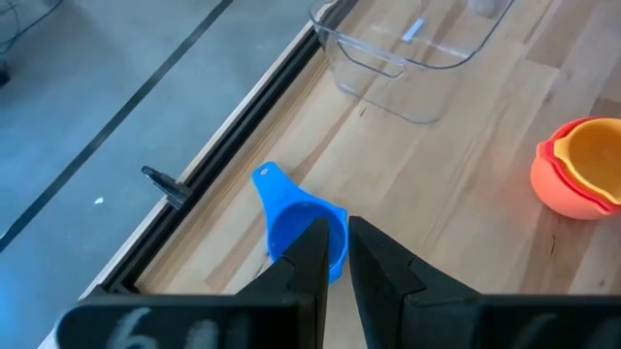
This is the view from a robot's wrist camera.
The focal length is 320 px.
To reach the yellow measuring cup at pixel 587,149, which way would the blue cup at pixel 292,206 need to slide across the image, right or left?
Right.
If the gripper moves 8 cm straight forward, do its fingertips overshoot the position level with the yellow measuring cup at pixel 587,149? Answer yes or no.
No.
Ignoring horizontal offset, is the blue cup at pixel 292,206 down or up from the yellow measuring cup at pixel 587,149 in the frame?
Down.
